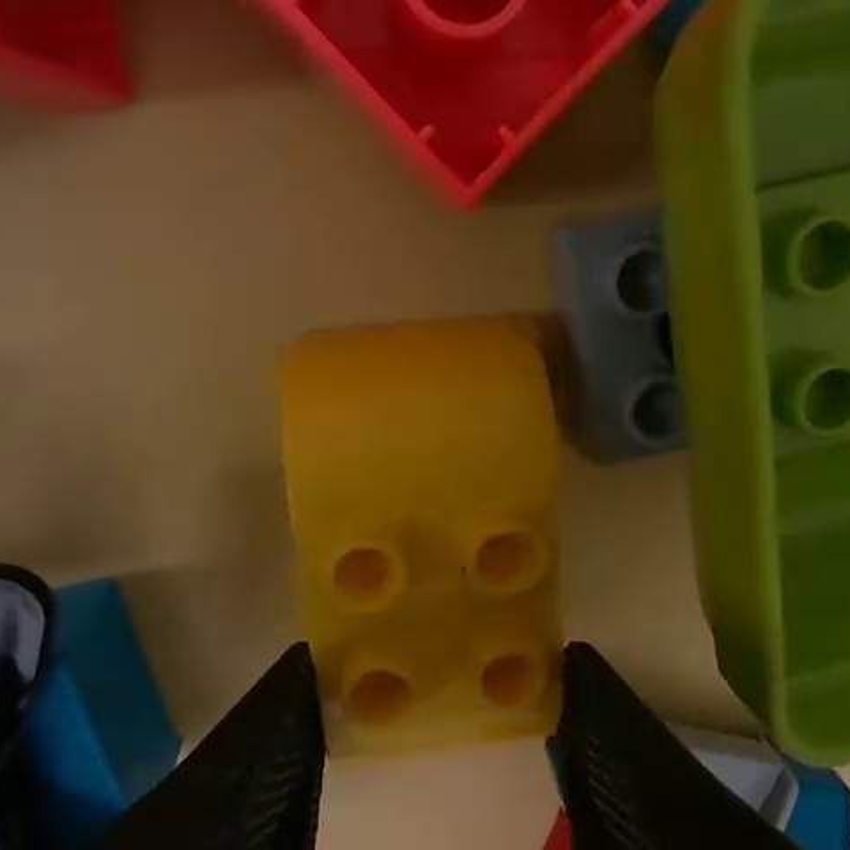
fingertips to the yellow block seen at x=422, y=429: 1.6 in
